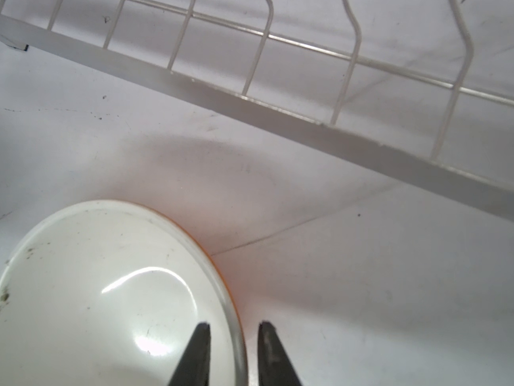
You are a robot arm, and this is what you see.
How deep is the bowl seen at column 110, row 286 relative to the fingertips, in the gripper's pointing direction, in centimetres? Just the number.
4.5
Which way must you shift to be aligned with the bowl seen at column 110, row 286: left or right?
left
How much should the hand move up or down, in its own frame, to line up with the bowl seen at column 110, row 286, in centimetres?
down 2.3
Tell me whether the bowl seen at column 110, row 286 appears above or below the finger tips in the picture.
above
